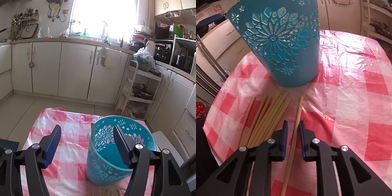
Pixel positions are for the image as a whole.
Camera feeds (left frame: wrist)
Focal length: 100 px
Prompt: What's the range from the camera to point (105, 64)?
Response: It's 938 millimeters away.

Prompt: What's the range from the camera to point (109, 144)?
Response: It's 247 millimeters away.

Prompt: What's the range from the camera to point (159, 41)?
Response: It's 1097 millimeters away.

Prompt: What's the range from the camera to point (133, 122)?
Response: It's 216 millimeters away.

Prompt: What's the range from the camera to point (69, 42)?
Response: It's 904 millimeters away.

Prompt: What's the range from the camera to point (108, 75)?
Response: It's 1103 millimeters away.

